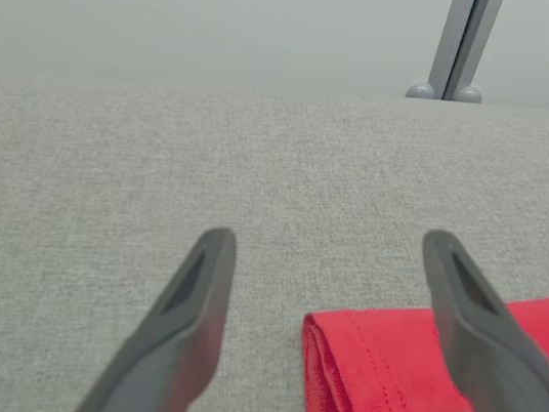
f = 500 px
What's the depth to the spot at column 9, row 306 in cm? 19.8 cm, roughly.
Out of the spot at column 17, row 173 and the spot at column 2, row 356, which is closer in? I'd say the spot at column 2, row 356.
Checking: how far is the spot at column 72, row 190 from my camera right now in cm? It's roughly 25.3 cm from the lens.
